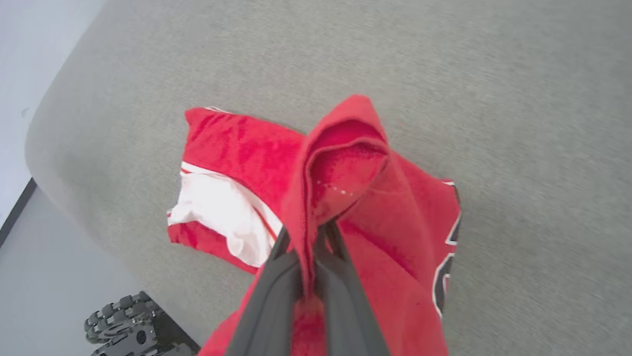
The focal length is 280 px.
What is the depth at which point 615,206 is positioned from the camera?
0.662 feet

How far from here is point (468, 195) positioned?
224 mm

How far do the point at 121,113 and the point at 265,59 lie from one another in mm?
204

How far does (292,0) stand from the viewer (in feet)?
1.07

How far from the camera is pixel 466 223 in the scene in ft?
0.72

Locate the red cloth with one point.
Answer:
(341, 178)

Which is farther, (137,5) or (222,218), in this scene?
(137,5)

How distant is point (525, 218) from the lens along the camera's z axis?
0.696ft

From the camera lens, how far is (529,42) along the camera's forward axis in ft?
0.82

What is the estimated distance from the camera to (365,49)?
0.28 m

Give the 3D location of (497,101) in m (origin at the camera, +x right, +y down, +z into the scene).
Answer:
(0.152, -0.064, 0.237)

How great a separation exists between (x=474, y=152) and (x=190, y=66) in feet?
1.04

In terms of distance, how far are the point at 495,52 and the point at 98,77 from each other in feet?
1.61

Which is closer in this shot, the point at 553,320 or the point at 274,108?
the point at 553,320

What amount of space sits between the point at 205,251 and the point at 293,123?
14.7 cm

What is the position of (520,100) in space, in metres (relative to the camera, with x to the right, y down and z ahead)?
(0.170, -0.064, 0.234)

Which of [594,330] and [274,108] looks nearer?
[594,330]

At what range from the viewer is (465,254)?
216 millimetres
